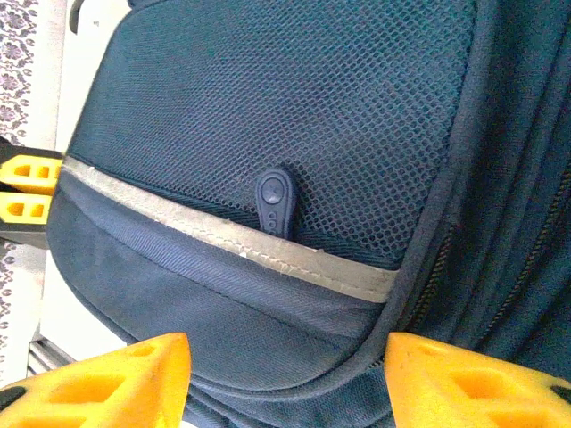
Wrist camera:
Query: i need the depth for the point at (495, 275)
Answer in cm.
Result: Roughly 10.6 cm.
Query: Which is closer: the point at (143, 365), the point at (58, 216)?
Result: The point at (143, 365).
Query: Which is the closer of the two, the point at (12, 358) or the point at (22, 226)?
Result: The point at (22, 226).
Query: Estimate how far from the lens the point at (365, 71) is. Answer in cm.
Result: Roughly 10.4 cm.
